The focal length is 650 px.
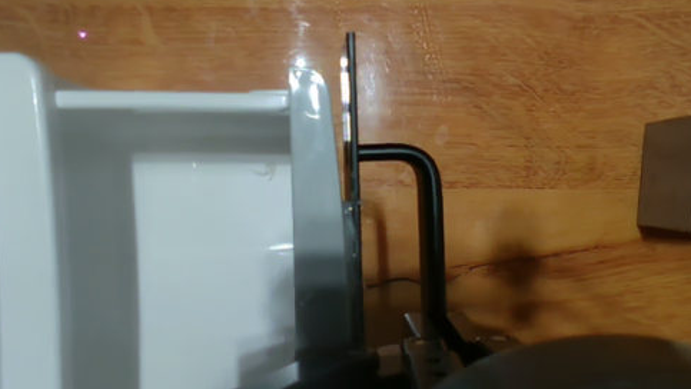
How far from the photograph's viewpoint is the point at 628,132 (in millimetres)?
376

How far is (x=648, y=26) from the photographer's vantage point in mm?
375

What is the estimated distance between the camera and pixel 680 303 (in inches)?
15.02

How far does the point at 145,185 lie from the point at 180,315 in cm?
5.4

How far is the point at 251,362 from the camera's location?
262 millimetres

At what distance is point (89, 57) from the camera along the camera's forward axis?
1.183 feet

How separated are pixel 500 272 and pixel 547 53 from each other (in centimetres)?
12.8

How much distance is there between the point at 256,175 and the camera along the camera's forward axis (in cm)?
26.2

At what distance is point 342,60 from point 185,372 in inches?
7.53

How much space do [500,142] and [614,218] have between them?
7.9 cm

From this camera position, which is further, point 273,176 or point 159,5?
point 159,5

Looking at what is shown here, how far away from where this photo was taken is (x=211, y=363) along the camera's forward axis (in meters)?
0.261

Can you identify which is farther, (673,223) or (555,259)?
(555,259)

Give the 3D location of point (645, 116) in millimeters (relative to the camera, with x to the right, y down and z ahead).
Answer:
(172, -45, 376)

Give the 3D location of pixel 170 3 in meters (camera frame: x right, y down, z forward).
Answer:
(-0.099, -0.108, 0.361)

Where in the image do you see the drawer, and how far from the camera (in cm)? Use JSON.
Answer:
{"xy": [211, 250], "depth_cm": 26.1}

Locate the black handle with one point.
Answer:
(432,230)

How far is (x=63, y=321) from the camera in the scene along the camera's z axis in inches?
6.79

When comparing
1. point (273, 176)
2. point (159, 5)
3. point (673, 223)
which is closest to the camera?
point (273, 176)
